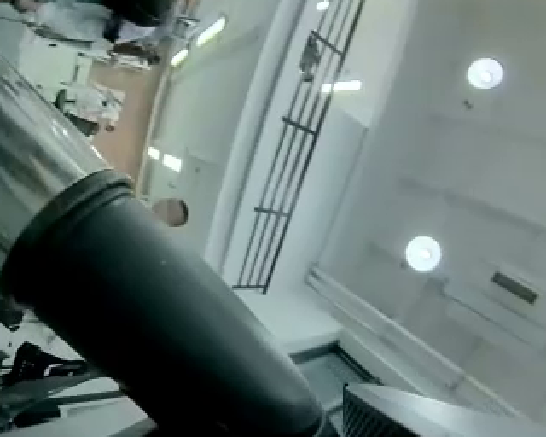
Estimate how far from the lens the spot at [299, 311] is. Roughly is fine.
13ft
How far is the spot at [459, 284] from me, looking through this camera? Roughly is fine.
11ft
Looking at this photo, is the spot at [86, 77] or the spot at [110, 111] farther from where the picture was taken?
the spot at [86, 77]
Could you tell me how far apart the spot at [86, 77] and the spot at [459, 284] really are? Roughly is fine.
31ft
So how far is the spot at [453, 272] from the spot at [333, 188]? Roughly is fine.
8ft
